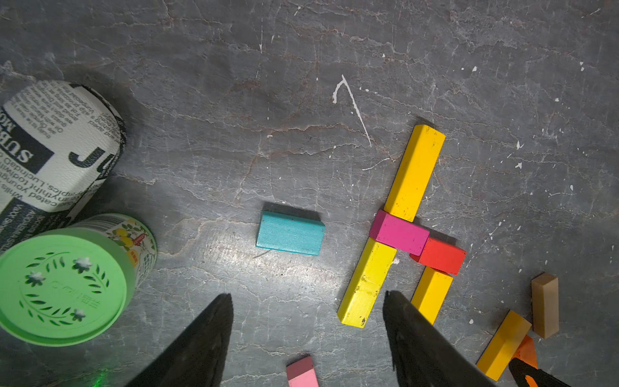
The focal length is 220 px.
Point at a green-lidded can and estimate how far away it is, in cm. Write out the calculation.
Pixel: (72, 274)
Endpoints: (59, 229), (95, 336)
Span in the image = sqrt((95 - 59)^2 + (336 - 229)^2) = 113 px
True span ≈ 6.8 cm
Distance = focal length * true span / span in the image = 220 * 6.8 / 113 = 13.2 cm
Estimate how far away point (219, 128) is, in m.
0.184
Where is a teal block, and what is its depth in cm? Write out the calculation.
Pixel: (287, 233)
Endpoints: (259, 228), (322, 240)
Span in the image = sqrt((322 - 259)^2 + (240 - 228)^2) = 64 px
True span ≈ 6.0 cm
Distance = focal length * true span / span in the image = 220 * 6.0 / 64 = 20.6 cm
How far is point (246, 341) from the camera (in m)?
0.219
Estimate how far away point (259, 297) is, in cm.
21.5
